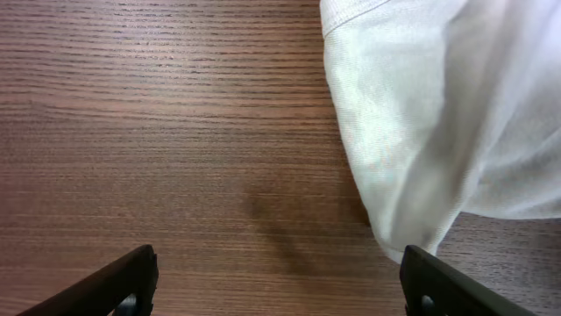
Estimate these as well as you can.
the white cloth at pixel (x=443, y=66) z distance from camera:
12.7 cm.
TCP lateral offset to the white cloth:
Right by 7.4 cm.
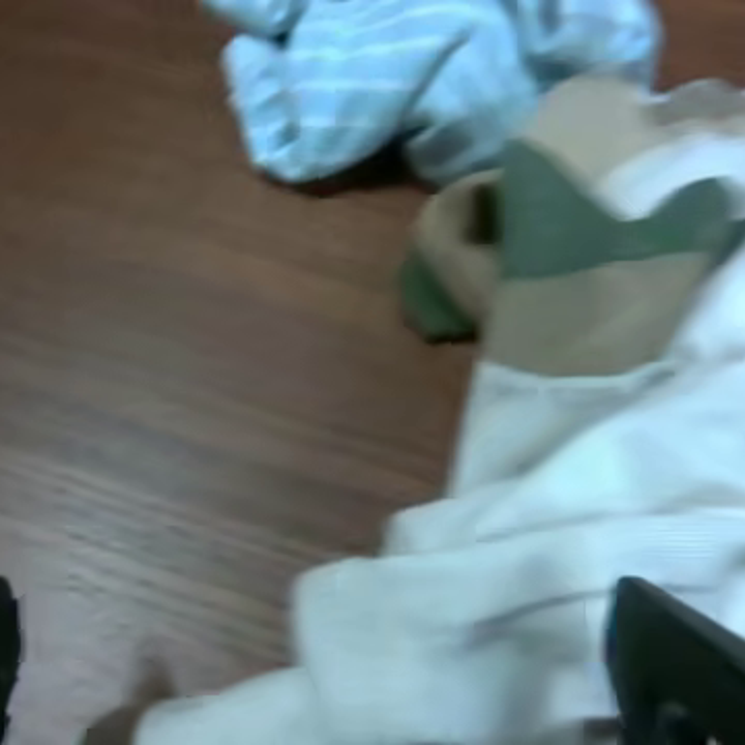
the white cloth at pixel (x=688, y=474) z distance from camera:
12.9 cm.
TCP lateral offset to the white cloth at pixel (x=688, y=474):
Right by 7.2 cm.
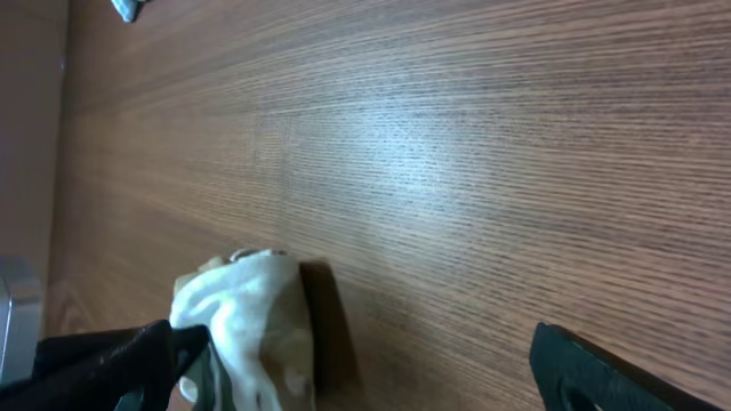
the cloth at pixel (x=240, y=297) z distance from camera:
21.6 cm.
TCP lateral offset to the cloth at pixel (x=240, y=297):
Left by 7.2 cm.
